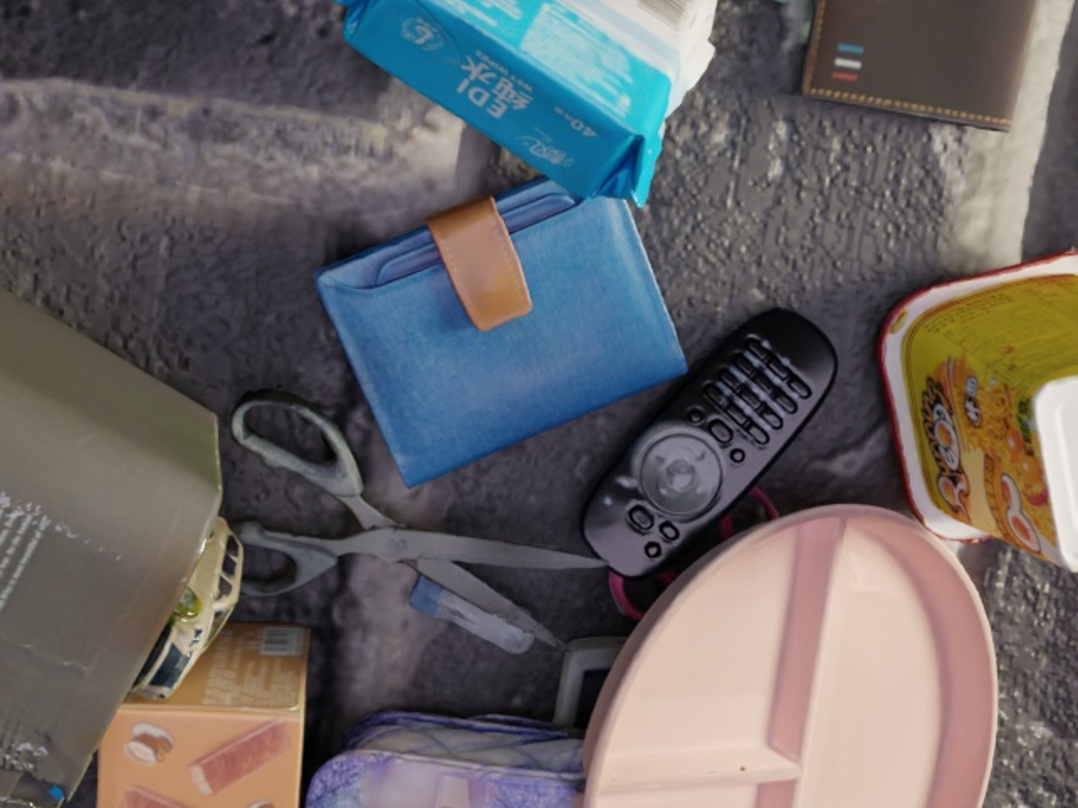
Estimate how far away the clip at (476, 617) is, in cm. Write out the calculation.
Edge pixels: (413, 588), (529, 650)
Real span across the line of sight ~ 5.7 cm
Span in the image = sqrt((529 - 413)**2 + (650 - 588)**2) = 132 px
Focal length ~ 1540 px
Depth = focal length * real span / span in the image = 1540 * 5.7 / 132 = 66.5 cm
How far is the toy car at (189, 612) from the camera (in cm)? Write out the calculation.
Edge pixels: (235, 532), (151, 700)
Real span across the line of sight ~ 7.4 cm
Span in the image = sqrt((235 - 151)**2 + (700 - 532)**2) = 188 px
Depth = focal length * real span / span in the image = 1540 * 7.4 / 188 = 60.6 cm
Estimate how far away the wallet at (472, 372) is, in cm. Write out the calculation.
Edge pixels: (356, 381), (648, 259)
Real span across the line of sight ~ 13.2 cm
Span in the image = sqrt((648 - 356)**2 + (381 - 259)**2) = 316 px
Depth = focal length * real span / span in the image = 1540 * 13.2 / 316 = 64.3 cm
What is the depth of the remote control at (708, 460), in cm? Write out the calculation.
Edge pixels: (813, 322), (606, 563)
Real span across the line of sight ~ 13.5 cm
Span in the image = sqrt((813 - 606)**2 + (563 - 322)**2) = 318 px
Depth = focal length * real span / span in the image = 1540 * 13.5 / 318 = 65.4 cm
